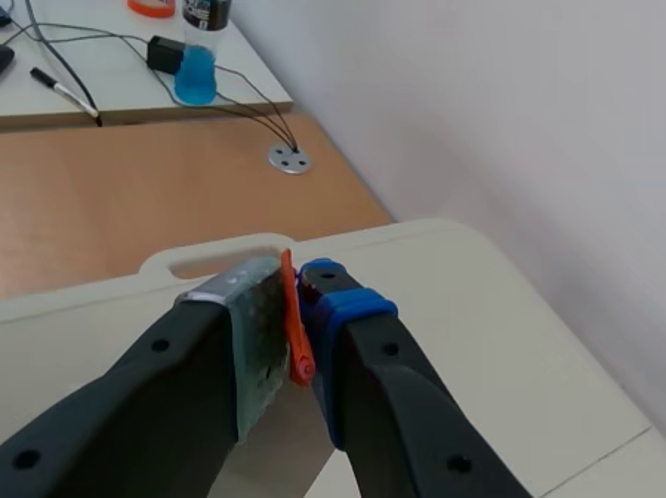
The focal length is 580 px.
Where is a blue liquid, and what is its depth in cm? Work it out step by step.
Position in the image: (197, 71)
Edges: (195, 46), (195, 104)
Apparent size = 104 − 46 = 58 px
Actual size ≈ 9.1 cm
Distance = focal length × actual size / apparent size = 580 × 9.1 / 58 = 91.0 cm
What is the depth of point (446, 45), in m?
0.765
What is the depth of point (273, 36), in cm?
110.5
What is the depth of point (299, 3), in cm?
101.1
